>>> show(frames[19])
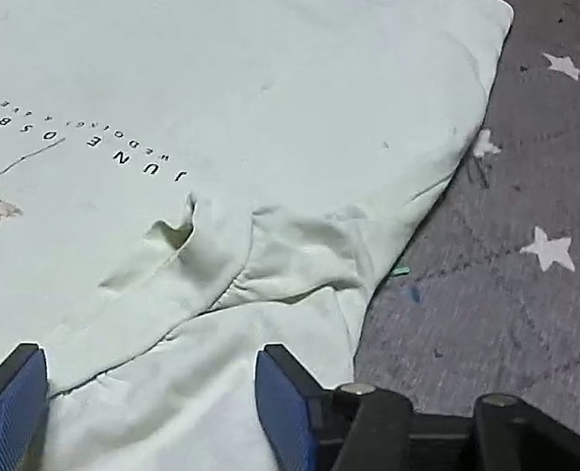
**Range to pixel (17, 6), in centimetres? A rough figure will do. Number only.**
33

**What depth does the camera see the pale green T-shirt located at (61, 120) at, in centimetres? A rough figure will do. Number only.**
26

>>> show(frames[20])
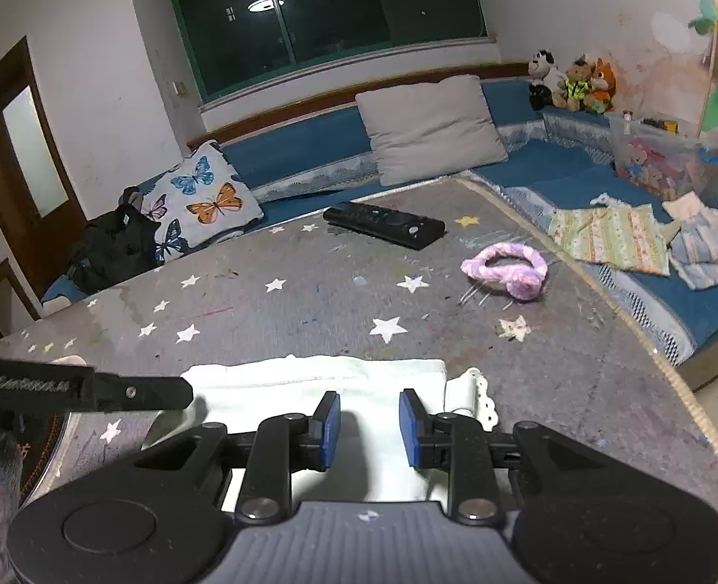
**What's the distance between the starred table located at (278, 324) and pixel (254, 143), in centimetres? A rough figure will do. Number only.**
160

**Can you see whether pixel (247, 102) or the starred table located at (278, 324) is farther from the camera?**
pixel (247, 102)

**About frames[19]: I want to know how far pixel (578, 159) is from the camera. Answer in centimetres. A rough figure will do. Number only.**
29

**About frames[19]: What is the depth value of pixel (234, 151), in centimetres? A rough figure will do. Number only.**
25

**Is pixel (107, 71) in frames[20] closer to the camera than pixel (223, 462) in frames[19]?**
no

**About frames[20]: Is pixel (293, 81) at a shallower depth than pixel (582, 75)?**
no

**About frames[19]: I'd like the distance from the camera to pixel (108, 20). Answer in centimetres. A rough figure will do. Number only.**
33

